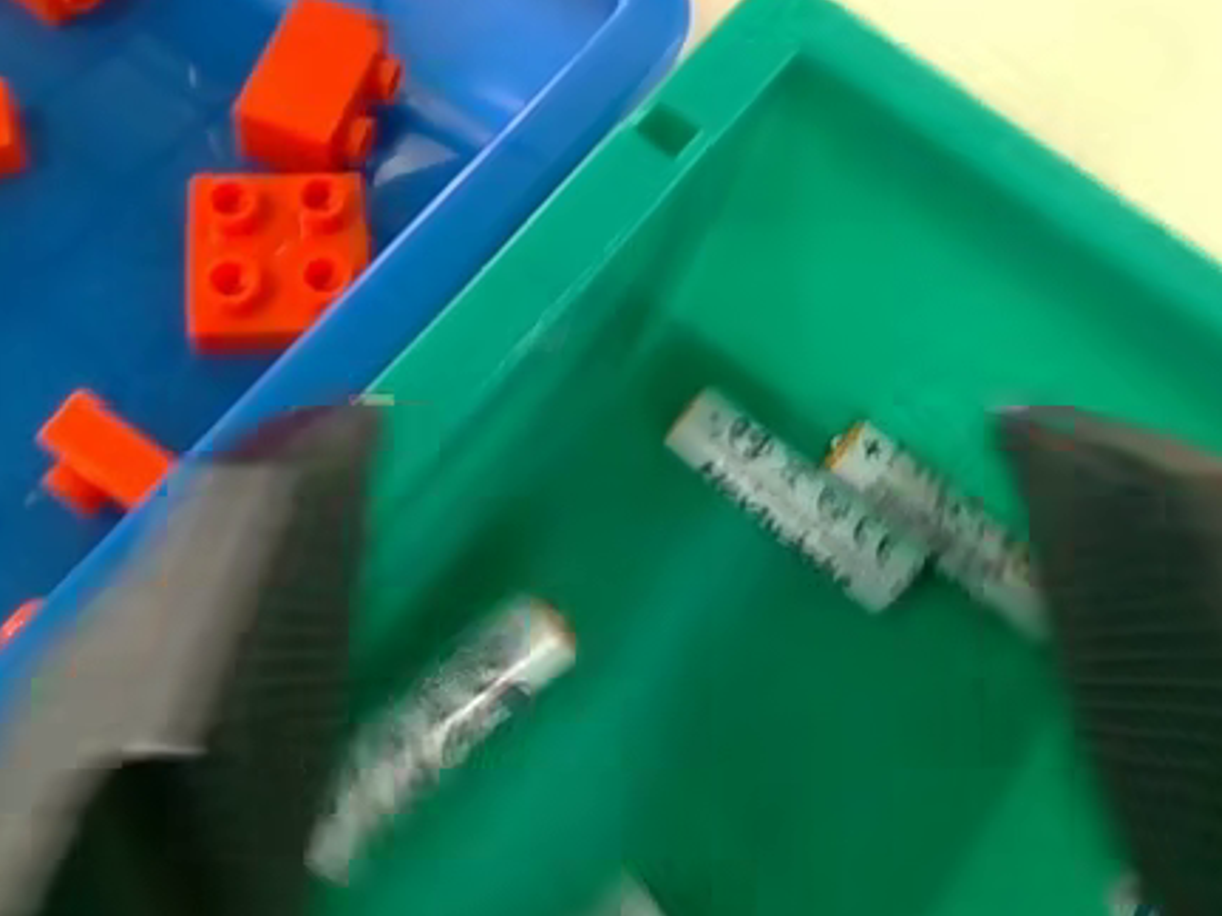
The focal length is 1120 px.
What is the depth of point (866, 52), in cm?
15.7
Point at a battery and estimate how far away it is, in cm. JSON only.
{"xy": [520, 650], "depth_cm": 18.7}
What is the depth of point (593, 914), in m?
0.177
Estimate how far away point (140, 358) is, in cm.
21.0
